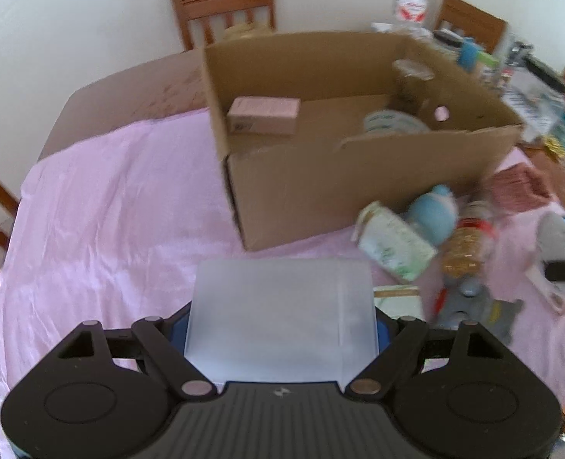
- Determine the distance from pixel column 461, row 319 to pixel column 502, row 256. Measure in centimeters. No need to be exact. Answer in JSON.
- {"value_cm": 12}
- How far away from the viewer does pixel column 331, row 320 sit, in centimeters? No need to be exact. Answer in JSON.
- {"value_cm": 11}
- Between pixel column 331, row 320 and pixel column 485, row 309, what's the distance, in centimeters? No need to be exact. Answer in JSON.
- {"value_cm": 14}
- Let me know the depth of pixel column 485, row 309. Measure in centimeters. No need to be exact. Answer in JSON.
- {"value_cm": 16}
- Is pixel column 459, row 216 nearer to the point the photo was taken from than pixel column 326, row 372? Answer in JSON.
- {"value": false}
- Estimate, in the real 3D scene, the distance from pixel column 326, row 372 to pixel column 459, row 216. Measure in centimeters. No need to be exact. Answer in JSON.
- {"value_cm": 20}
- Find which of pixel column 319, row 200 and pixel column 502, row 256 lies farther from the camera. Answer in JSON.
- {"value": "pixel column 502, row 256"}
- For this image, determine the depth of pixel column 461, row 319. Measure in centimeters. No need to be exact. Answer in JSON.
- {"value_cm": 17}
